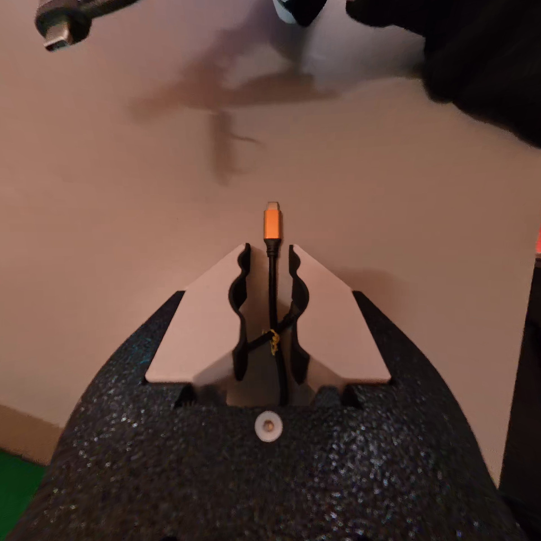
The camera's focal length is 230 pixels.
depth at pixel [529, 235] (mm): 156
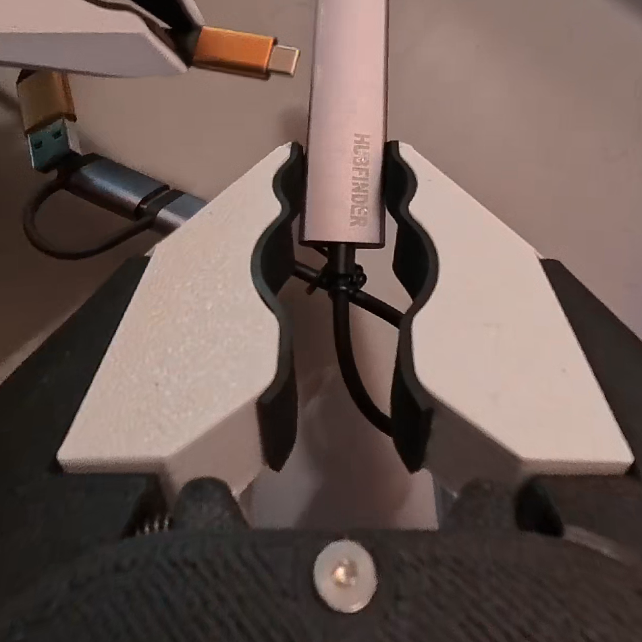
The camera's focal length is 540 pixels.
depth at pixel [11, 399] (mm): 75
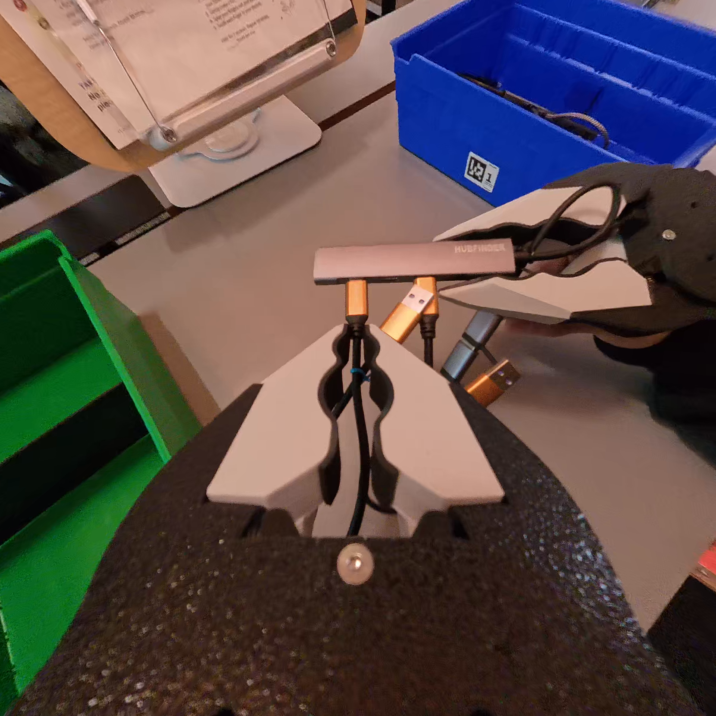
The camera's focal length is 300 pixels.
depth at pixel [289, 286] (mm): 328
